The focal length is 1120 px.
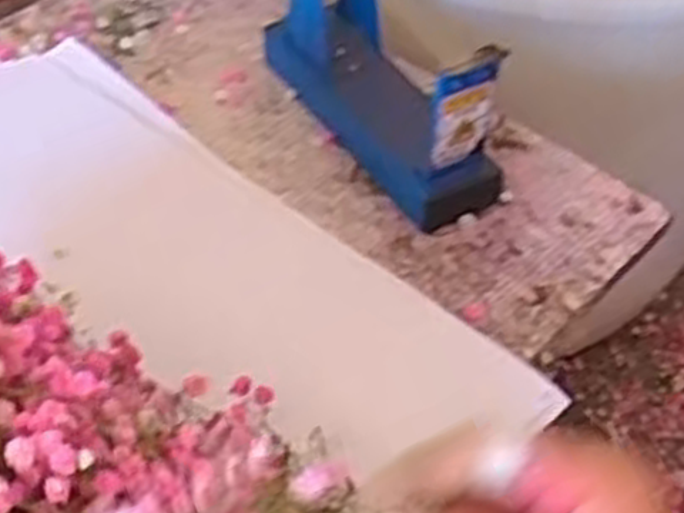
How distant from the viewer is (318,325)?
68.4 cm

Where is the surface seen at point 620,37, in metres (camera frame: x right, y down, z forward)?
(0.244, -0.190, 1.009)

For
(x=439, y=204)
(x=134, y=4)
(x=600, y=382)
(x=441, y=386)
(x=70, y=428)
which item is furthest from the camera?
(x=600, y=382)

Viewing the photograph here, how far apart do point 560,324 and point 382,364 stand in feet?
0.363

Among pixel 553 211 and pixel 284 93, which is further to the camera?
pixel 284 93

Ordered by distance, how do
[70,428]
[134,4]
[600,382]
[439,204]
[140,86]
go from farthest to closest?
[600,382] > [134,4] > [140,86] > [439,204] > [70,428]

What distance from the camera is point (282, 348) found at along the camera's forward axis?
681 mm

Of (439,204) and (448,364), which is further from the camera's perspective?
(439,204)

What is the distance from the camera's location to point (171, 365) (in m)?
0.674

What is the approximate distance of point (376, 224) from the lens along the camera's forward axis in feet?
2.386

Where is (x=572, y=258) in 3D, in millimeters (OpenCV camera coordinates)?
(145, 2, 714)

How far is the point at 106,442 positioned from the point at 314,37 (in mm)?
413

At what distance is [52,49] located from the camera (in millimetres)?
834

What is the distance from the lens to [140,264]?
2.315ft

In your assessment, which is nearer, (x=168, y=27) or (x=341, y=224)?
(x=341, y=224)

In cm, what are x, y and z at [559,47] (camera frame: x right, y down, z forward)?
(18.8, -18.0, 99.7)

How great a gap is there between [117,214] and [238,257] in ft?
0.276

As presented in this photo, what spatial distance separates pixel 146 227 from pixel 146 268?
29 mm

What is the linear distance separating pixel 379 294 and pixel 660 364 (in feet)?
2.908

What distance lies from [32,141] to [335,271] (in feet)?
0.737

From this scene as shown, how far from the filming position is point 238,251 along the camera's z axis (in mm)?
711

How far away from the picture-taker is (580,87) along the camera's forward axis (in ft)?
3.473

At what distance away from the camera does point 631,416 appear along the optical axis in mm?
1413
